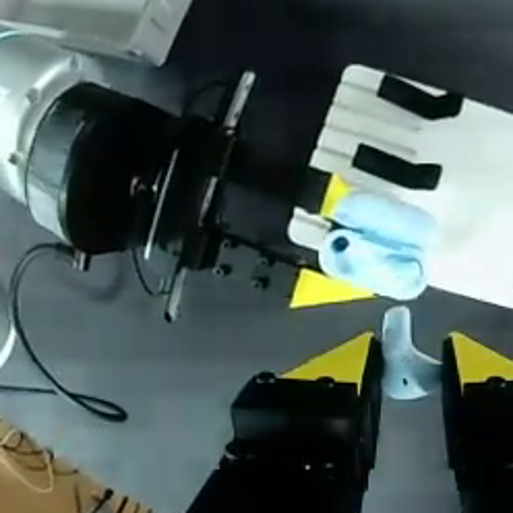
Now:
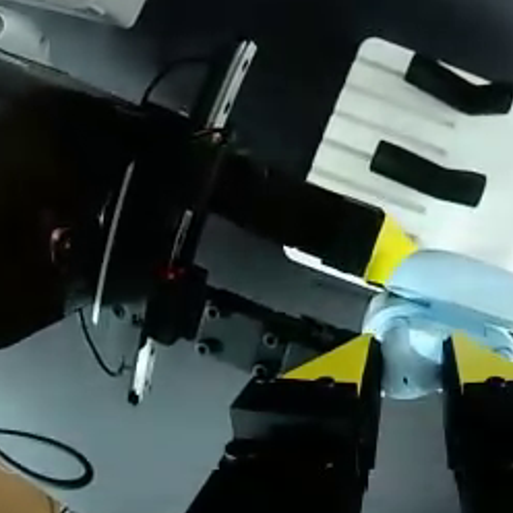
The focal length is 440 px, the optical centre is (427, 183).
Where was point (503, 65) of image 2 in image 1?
[465, 79]
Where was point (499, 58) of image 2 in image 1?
[462, 75]
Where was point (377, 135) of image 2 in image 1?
[357, 140]
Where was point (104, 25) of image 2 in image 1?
[141, 65]
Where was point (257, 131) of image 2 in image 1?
[265, 140]
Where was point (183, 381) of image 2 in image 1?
[206, 347]
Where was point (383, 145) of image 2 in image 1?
[362, 148]
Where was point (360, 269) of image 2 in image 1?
[318, 208]
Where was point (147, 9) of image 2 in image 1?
[174, 50]
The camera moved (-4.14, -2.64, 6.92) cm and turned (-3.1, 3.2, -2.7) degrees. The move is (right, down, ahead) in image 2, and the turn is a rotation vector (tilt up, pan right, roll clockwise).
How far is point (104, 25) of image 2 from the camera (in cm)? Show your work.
Match in image 1: (141, 65)
Lens distortion: too large to triangulate
Estimated depth ≈ 26.3 cm
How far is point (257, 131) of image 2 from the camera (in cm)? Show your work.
Match in image 1: (265, 140)
Lens distortion: too large to triangulate
Estimated depth ≈ 28.0 cm
